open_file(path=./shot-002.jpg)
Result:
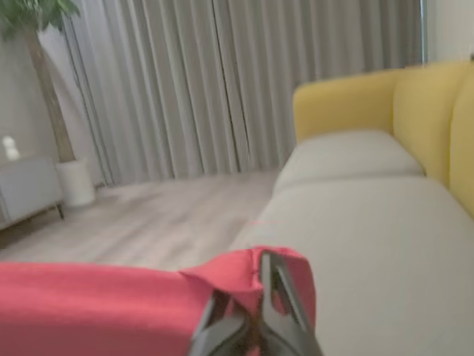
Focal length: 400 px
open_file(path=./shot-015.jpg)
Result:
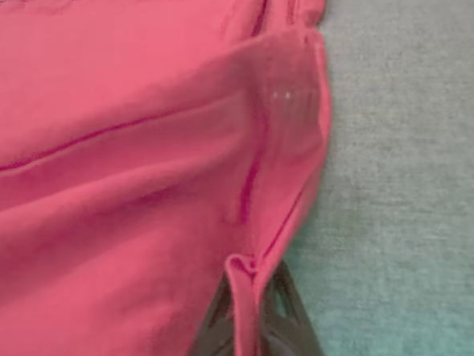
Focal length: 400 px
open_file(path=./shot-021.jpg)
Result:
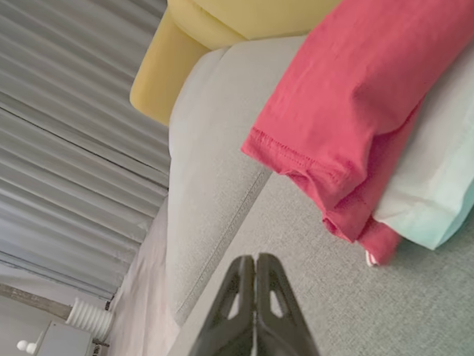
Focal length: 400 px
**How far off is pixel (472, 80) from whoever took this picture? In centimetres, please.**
17cm.

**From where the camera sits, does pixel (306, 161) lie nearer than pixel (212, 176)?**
Yes.

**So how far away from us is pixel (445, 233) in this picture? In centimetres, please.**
16cm.

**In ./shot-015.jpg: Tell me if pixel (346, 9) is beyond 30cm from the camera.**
No.

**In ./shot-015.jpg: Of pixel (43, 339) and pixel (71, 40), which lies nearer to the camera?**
Pixel (43, 339).

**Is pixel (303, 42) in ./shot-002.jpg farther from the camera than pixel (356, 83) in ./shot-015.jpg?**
Yes.

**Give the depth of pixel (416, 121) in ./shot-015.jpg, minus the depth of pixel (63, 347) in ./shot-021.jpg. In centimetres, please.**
-261cm.

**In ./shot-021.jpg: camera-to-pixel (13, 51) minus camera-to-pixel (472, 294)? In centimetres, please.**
327cm.

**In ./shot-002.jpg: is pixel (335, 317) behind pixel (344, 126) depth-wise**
No.

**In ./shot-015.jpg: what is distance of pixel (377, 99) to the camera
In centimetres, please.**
14cm.

